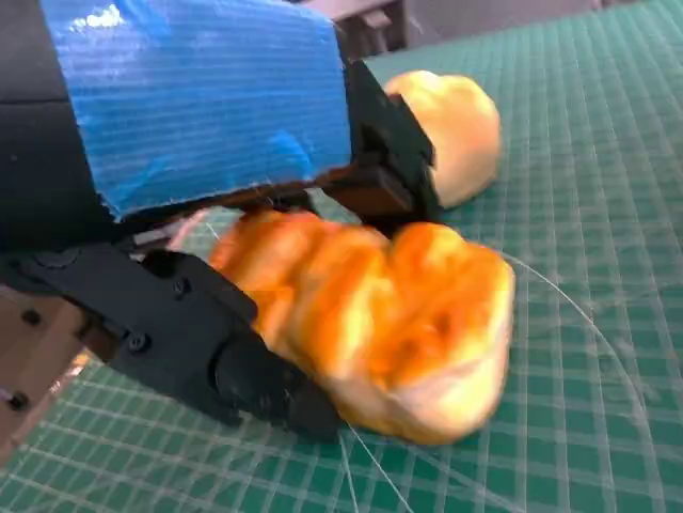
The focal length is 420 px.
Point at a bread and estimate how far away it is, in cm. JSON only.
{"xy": [456, 114], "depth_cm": 16.1}
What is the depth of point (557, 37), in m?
0.28
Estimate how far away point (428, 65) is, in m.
0.32
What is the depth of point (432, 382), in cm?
9.8
